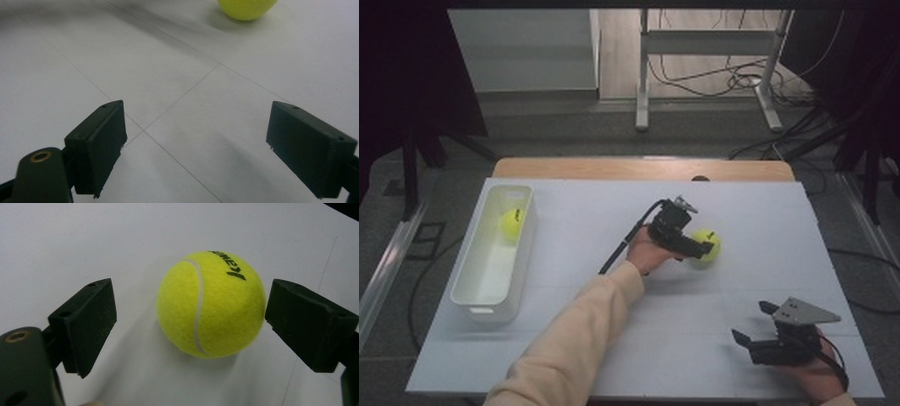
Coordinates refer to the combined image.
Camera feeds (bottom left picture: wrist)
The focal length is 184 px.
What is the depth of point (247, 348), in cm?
14.6
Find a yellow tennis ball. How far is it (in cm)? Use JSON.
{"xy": [209, 305], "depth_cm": 8.8}
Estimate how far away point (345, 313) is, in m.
0.065
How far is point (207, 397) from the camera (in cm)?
12.4
